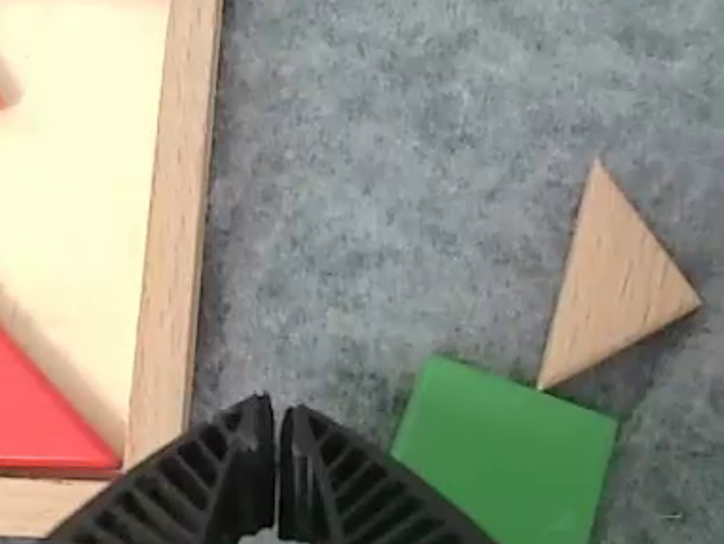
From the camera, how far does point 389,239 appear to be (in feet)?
0.555

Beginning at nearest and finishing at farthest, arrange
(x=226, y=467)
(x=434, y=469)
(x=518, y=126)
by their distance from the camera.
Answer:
(x=226, y=467)
(x=434, y=469)
(x=518, y=126)

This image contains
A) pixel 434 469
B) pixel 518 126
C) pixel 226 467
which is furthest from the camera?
pixel 518 126

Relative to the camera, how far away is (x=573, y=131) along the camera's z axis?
0.586ft

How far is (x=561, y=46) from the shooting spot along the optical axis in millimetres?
184

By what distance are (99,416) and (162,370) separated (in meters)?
0.015

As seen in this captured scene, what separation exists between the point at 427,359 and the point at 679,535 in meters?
0.053

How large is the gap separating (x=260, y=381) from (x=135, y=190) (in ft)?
0.146

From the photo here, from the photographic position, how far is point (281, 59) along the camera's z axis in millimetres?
179

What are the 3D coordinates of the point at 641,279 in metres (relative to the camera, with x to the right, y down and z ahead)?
(0.051, 0.001, 0.162)

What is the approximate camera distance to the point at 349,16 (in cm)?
18.3

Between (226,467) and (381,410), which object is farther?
(381,410)

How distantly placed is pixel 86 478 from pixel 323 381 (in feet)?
0.148

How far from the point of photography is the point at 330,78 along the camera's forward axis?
0.586 feet

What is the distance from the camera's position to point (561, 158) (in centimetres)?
17.7

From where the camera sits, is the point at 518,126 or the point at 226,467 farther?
the point at 518,126

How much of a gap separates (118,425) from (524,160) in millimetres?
94

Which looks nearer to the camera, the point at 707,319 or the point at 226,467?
the point at 226,467

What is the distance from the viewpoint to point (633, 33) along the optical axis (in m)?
0.186

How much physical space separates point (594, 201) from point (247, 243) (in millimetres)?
67

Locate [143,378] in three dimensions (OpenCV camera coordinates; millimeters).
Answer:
(-38, 19, 149)

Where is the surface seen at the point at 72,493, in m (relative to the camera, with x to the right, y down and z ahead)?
(-0.048, 0.037, 0.142)

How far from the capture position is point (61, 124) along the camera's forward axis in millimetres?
168
